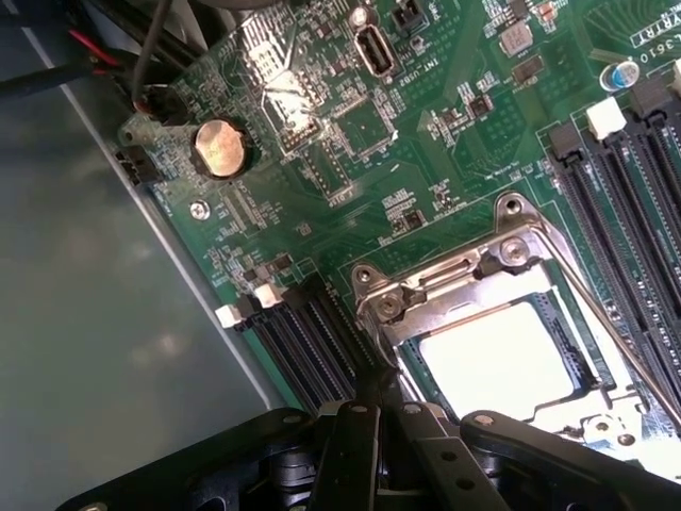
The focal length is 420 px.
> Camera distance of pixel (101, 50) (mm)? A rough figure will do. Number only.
138
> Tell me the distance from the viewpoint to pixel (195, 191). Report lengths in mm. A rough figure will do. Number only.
164
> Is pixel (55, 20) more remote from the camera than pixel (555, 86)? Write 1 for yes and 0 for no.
1
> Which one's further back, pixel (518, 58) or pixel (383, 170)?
pixel (383, 170)
